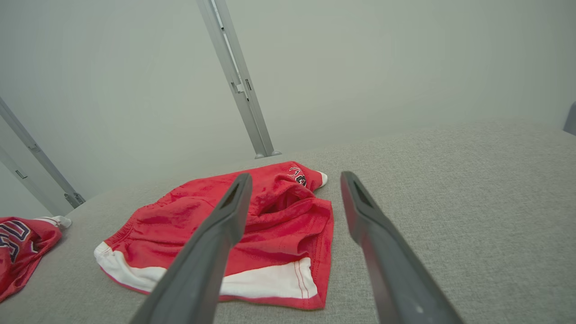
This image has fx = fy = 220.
- depth reading for the spot at pixel column 388, row 236: 7 centimeters
- distance camera to the spot at pixel column 366, row 114: 70 centimeters
- the spot at pixel column 442, row 228 distance from the spot at pixel column 388, row 236: 20 centimeters
- distance between the spot at pixel column 55, row 127 and the spot at pixel column 309, row 276: 126 centimeters
- the spot at pixel column 55, row 127 z-depth: 90 centimeters
